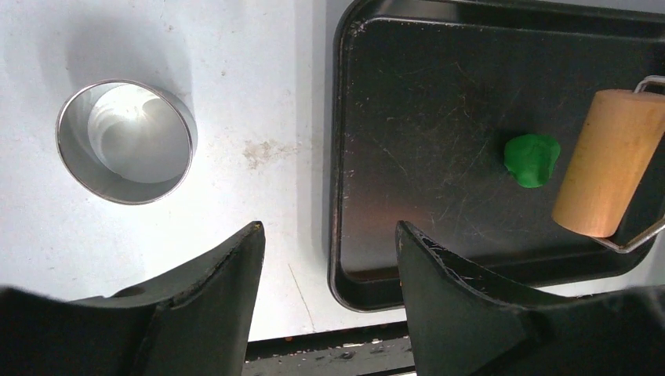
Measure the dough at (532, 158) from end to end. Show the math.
Actual size ~ 4.5 cm
Opposite edges: (532, 133), (532, 188)
Size in pixels = 188 - 133 = 55 px
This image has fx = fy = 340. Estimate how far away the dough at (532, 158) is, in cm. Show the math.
Depth = focal length * actual size / size in pixels = 340 * 4.5 / 55 = 27.8 cm
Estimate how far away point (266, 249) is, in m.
0.268
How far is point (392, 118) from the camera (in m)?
0.260
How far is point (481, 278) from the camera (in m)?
0.085
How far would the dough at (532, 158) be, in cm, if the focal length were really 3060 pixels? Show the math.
Depth = focal length * actual size / size in pixels = 3060 * 4.5 / 55 = 250.4 cm
